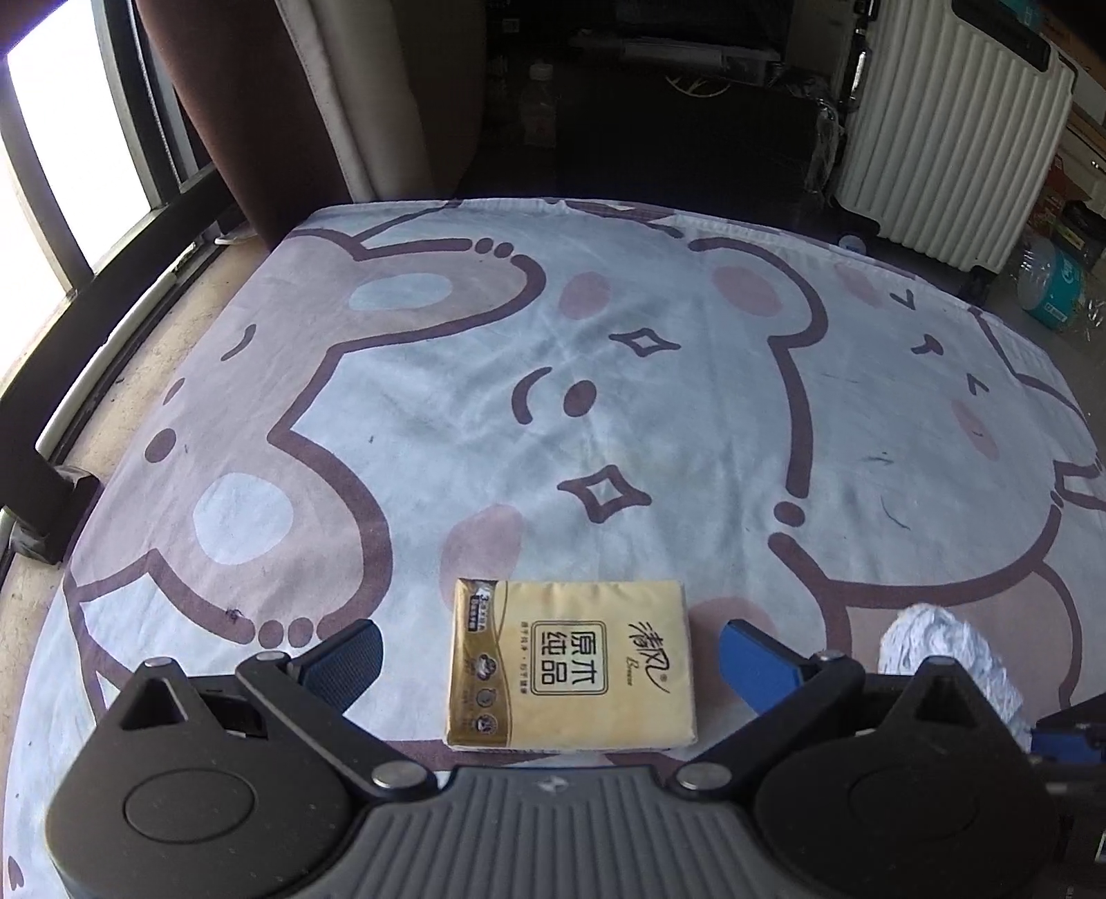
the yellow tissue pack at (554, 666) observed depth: 15 cm
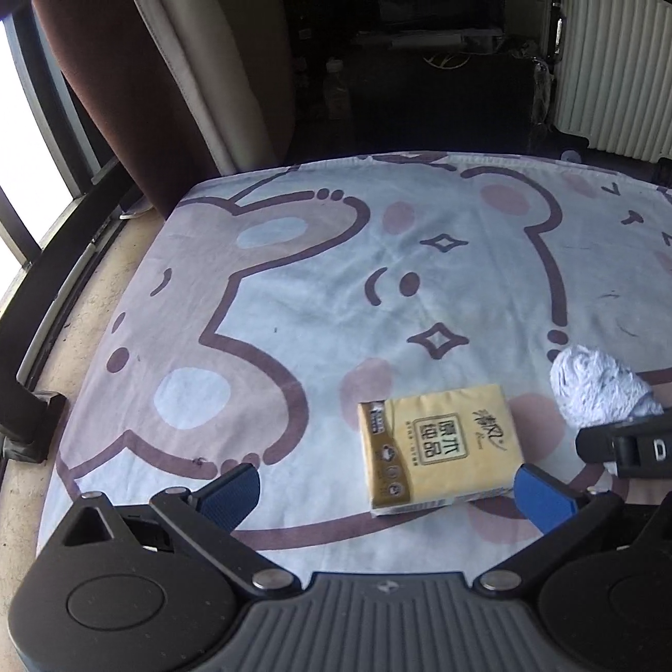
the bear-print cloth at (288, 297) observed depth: 27 cm
